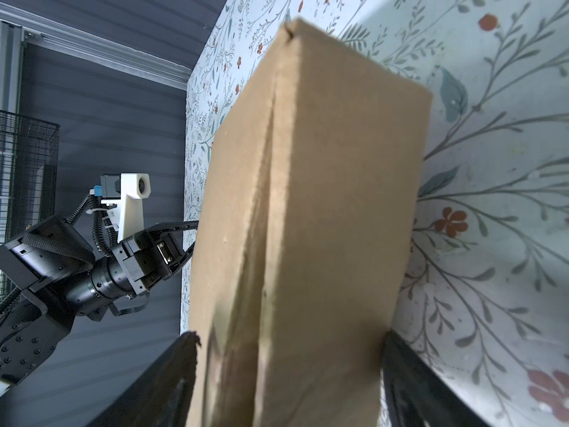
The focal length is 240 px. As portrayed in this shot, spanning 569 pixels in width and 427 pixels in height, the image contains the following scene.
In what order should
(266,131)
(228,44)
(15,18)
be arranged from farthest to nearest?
(15,18) → (228,44) → (266,131)

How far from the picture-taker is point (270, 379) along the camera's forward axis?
0.244 feet

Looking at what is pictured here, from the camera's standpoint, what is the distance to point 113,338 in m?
0.644

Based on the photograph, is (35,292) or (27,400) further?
(27,400)

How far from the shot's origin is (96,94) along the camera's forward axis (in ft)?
2.063

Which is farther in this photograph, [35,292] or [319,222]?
[35,292]

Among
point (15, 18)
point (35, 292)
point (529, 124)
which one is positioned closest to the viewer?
point (529, 124)

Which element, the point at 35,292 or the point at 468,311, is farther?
the point at 35,292

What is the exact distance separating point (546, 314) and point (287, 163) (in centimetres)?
12.7

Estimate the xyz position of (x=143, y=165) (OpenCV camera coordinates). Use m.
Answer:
(-0.401, -0.127, 0.688)

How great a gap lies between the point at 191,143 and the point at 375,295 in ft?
2.161

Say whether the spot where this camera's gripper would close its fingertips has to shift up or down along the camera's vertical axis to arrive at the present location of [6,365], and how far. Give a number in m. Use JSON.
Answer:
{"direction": "down", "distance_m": 0.109}

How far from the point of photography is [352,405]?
89 millimetres

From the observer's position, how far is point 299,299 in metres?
0.074

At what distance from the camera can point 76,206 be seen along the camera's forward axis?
1.986ft

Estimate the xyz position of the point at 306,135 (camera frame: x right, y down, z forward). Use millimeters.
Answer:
(6, -20, 66)

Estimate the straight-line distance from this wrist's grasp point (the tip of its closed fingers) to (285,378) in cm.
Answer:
1.9

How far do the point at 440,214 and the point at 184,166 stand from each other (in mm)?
748

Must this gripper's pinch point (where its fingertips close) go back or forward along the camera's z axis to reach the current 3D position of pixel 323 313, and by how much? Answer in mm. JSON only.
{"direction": "back", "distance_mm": 18}

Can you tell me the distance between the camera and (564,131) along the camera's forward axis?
9.6 centimetres

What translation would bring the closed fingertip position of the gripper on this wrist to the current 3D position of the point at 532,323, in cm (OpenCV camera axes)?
(10.8, -0.3, 0.8)

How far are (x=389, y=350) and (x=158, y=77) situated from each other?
852mm

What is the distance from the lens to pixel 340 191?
7.2 cm

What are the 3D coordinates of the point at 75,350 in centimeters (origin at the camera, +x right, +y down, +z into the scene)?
(-50.9, 31.3, 60.2)

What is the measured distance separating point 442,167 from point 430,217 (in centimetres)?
2.8

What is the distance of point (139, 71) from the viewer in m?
0.678

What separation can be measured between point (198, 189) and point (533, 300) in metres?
0.572
